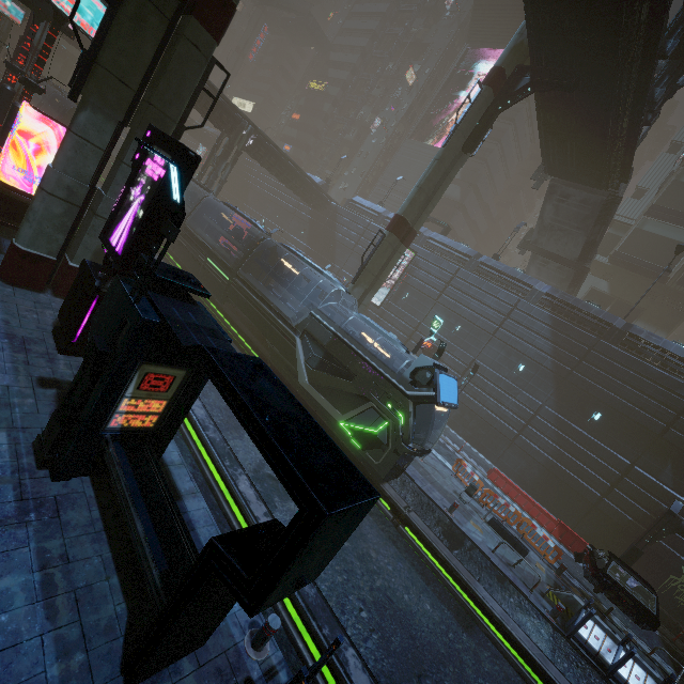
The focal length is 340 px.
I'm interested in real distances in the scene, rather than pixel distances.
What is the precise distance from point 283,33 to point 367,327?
6976 centimetres

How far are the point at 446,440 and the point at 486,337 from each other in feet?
32.6

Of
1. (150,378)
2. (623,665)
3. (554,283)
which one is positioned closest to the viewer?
(150,378)

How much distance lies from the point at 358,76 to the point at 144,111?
64.0m

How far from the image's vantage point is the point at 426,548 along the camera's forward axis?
40.8ft

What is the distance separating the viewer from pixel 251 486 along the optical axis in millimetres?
9203

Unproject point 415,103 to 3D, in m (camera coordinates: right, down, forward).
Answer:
(11.74, -38.30, 54.84)

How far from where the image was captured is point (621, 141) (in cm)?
1955

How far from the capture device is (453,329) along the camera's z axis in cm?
3041

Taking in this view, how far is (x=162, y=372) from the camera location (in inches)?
247

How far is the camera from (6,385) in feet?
23.0

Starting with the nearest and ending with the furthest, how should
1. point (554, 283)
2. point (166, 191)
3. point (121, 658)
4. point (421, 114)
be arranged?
point (121, 658) < point (166, 191) < point (554, 283) < point (421, 114)

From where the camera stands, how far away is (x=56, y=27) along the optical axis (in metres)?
13.7

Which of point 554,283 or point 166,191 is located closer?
point 166,191

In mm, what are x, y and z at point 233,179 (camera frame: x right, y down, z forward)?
(-17495, -26285, 55156)

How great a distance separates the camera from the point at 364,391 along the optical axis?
1386 centimetres

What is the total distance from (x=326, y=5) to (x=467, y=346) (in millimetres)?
87064

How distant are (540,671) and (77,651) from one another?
1226 cm

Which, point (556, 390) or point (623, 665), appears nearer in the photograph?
point (623, 665)

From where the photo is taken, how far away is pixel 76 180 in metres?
9.67

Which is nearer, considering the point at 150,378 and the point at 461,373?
the point at 150,378

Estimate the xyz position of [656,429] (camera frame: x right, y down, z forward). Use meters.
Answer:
(19.99, 5.53, 21.72)

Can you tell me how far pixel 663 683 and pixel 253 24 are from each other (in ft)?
322
